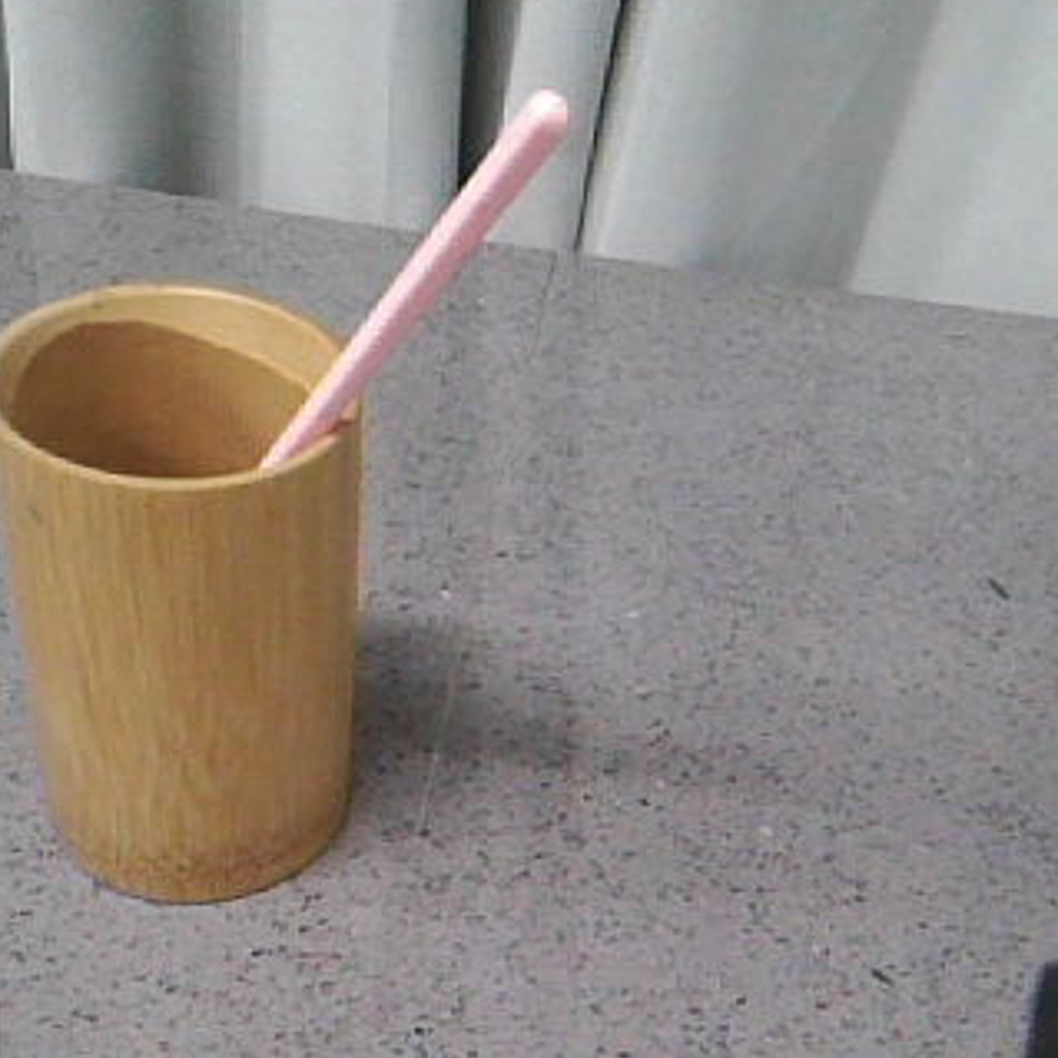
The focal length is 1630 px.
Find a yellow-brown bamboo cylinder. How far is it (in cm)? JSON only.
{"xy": [187, 582], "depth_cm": 33.5}
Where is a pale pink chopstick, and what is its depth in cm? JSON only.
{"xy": [532, 134], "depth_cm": 27.4}
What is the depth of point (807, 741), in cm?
47.3
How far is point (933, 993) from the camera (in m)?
0.41
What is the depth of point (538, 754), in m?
0.46
